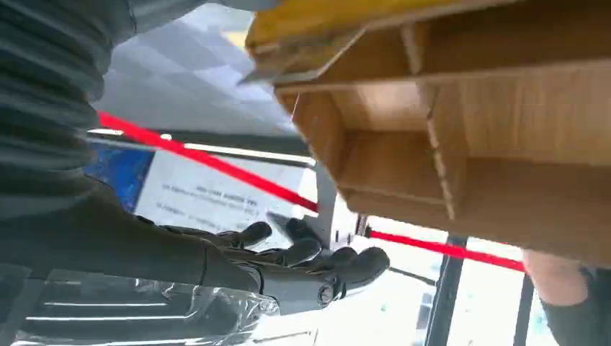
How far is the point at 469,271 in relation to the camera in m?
3.07

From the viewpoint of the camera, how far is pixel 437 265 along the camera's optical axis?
124.85 inches

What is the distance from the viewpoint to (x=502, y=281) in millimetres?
2917

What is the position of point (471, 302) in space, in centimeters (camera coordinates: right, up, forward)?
(159.6, -122.6, 298.1)

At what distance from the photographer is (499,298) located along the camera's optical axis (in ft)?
9.47

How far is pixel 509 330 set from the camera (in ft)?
9.10

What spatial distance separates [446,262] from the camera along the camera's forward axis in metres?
3.13

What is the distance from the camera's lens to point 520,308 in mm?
2790

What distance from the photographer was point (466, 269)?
309.1cm

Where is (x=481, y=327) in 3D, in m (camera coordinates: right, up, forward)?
(1.637, -1.421, 2.878)

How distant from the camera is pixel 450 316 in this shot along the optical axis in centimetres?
297.5

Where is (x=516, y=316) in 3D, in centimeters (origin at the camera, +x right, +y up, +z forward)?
(189.9, -127.3, 278.7)
